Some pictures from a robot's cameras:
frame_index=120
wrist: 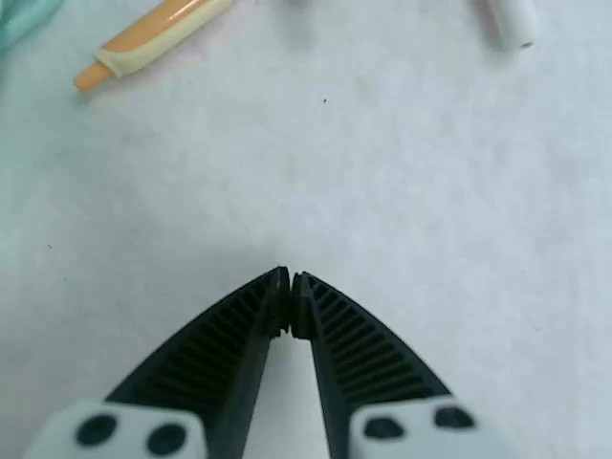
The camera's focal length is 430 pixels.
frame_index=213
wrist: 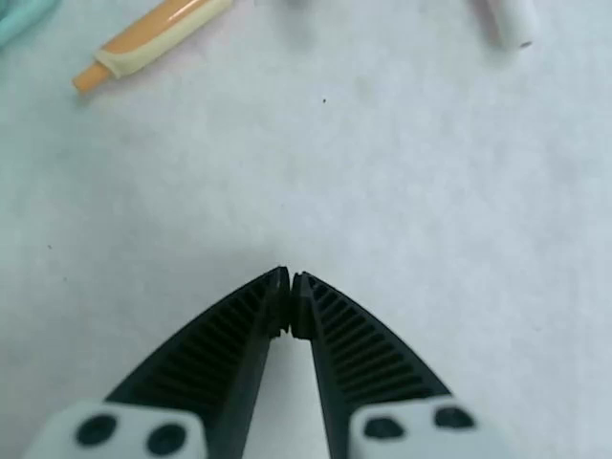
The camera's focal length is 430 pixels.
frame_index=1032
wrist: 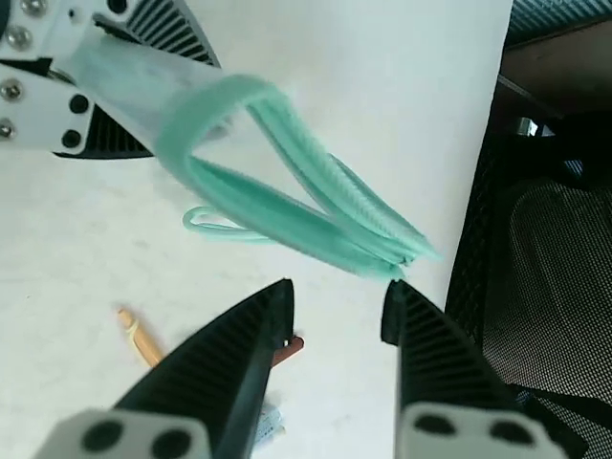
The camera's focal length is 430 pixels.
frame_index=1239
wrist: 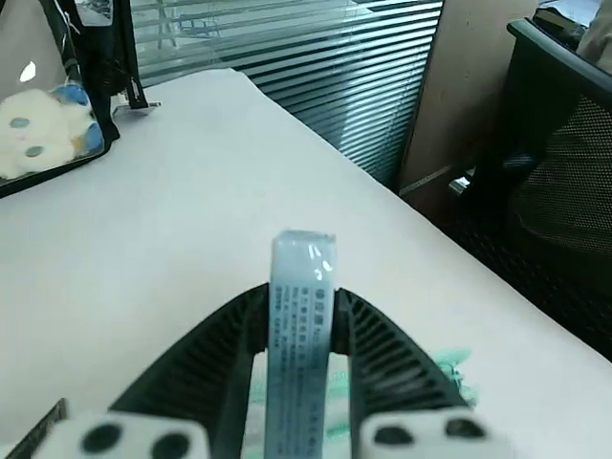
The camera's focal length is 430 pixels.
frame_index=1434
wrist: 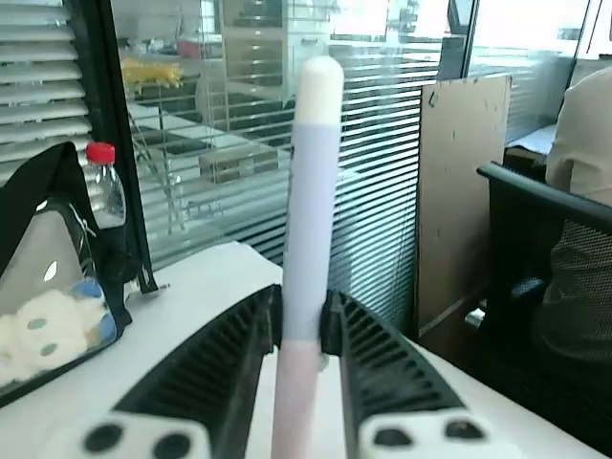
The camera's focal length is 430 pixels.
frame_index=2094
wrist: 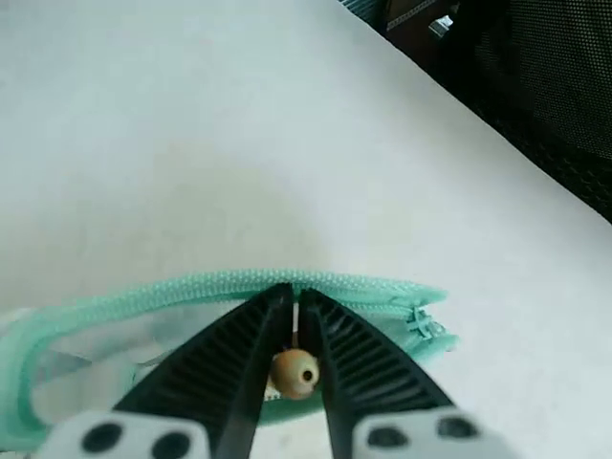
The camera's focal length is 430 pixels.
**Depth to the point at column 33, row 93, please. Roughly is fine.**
0.36 metres

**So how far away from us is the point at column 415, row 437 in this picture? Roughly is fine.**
0.07 metres

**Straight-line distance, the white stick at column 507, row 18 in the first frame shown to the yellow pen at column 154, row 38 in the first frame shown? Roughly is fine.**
0.12 metres

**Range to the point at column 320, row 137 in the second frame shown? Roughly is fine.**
0.15 metres

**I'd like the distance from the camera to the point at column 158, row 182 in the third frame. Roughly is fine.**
0.30 metres

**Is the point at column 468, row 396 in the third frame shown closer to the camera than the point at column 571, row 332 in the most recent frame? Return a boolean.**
true

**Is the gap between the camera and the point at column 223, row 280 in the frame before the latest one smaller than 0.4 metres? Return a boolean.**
false

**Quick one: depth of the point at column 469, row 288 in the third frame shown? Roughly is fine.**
0.54 metres

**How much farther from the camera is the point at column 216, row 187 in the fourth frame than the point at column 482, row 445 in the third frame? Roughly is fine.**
0.43 metres

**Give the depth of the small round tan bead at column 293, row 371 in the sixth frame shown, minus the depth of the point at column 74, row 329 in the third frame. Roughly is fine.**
-0.17 metres

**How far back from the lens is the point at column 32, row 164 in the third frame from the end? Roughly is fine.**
0.40 metres

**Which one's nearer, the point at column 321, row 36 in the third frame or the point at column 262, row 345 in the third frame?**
the point at column 262, row 345 in the third frame

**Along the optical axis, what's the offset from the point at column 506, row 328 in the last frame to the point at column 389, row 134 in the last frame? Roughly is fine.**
0.06 metres

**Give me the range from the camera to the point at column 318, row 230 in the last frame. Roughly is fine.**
0.35 metres

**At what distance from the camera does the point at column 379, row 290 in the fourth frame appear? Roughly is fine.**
0.44 metres

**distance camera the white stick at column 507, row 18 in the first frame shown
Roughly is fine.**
0.14 metres

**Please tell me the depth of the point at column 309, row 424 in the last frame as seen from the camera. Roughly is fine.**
0.29 metres

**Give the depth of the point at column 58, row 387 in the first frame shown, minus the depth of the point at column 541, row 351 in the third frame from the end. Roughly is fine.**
-0.28 metres

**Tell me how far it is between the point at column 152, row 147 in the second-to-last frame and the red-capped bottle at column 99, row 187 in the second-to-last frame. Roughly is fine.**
0.16 metres

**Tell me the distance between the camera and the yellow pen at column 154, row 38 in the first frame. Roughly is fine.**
0.14 metres

